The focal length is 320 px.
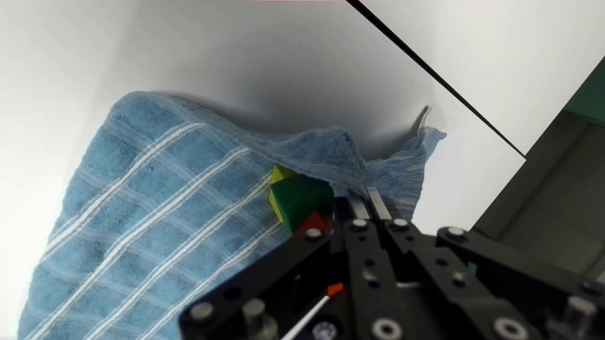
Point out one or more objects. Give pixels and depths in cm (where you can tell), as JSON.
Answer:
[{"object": "red block", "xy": [314, 224]}, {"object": "blue towel", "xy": [155, 208], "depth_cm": 33.6}, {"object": "green block", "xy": [302, 199], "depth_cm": 31.9}]

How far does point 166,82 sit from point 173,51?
0.093 ft

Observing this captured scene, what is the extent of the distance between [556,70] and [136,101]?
572 millimetres

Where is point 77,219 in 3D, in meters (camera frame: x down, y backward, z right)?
(0.047, -0.305, -0.207)

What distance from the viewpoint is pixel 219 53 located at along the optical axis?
295mm

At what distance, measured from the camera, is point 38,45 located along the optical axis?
24.4 cm

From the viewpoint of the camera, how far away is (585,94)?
967 mm

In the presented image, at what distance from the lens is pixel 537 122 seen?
52.4 centimetres

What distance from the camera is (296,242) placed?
11.5cm

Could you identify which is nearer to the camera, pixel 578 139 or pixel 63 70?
pixel 63 70

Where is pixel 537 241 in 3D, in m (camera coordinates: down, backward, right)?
(0.299, -1.350, 0.998)

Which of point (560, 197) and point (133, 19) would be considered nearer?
point (133, 19)

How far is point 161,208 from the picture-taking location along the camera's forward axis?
33.8 cm

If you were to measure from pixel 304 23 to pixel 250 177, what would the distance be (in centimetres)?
16.7

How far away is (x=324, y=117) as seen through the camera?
0.368 metres

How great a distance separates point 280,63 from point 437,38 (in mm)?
195

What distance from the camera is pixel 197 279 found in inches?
15.74

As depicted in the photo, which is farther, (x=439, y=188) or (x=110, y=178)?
(x=439, y=188)
